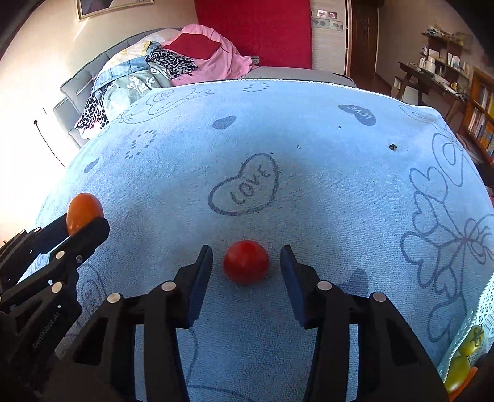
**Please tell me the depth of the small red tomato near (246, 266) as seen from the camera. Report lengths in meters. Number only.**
0.110

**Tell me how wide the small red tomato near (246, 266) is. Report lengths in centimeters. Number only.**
3.0

